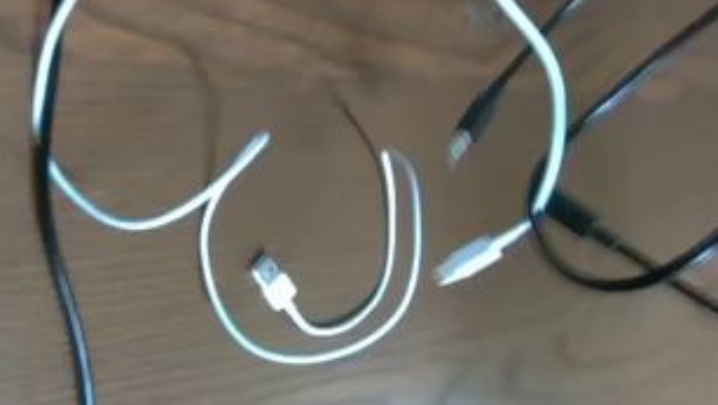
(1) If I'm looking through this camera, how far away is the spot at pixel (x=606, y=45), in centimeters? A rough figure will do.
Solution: approx. 65 cm
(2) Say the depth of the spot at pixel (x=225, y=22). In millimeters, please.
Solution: approx. 340 mm
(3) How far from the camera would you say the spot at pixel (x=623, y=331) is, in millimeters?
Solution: approx. 709 mm
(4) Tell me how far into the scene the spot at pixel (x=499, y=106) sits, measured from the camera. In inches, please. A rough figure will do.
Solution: approx. 21 in
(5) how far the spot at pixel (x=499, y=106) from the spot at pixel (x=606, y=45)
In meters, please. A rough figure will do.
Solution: approx. 0.17 m
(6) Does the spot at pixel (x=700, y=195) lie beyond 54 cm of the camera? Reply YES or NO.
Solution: YES
